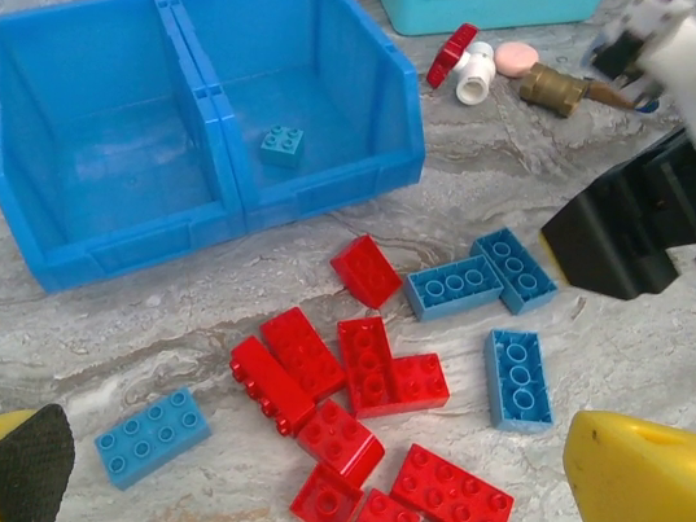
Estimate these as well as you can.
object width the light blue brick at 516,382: 0.04 metres
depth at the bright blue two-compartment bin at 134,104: 0.52 metres
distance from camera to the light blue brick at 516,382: 0.33 metres
